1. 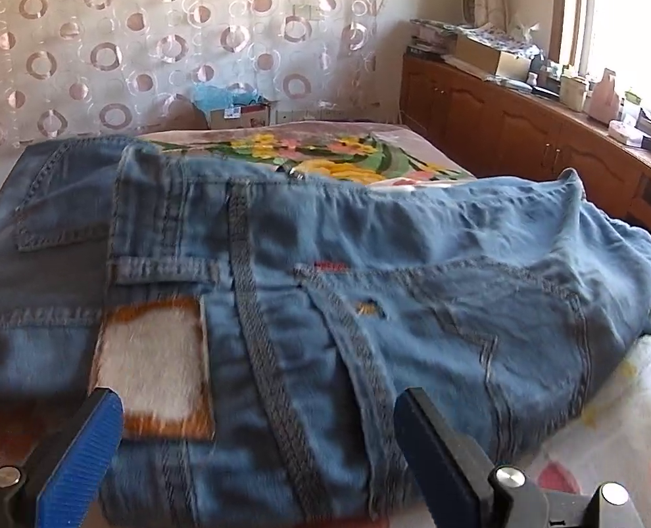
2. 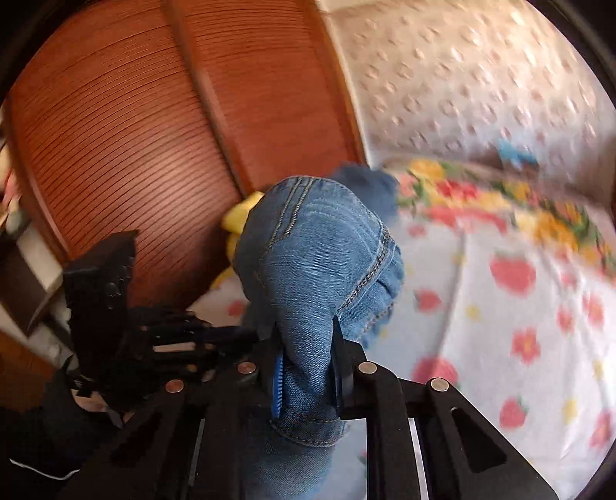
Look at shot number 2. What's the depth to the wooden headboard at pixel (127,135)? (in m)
around 0.52 m
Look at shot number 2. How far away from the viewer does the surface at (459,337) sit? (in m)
around 0.29 m
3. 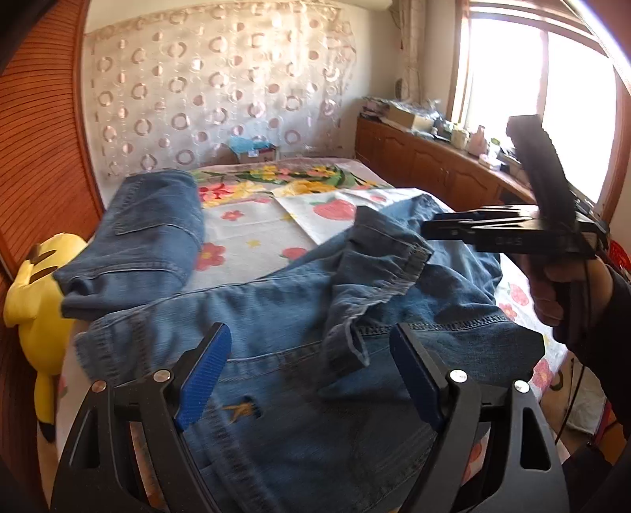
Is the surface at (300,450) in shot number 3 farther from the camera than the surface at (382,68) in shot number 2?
nope
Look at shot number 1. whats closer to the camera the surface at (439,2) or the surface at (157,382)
the surface at (157,382)
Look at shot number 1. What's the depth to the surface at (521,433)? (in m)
around 0.18 m
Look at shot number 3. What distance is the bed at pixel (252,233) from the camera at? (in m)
around 0.34 m
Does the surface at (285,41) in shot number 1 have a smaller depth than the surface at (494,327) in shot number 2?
nope
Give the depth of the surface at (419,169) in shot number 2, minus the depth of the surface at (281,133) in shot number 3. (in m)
-0.64 m
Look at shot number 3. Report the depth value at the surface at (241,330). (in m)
around 0.16 m
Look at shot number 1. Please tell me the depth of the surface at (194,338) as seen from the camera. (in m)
around 0.17 m
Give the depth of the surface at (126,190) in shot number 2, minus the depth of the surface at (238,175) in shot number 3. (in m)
-0.62 m
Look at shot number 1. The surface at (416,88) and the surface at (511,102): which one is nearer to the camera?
the surface at (511,102)
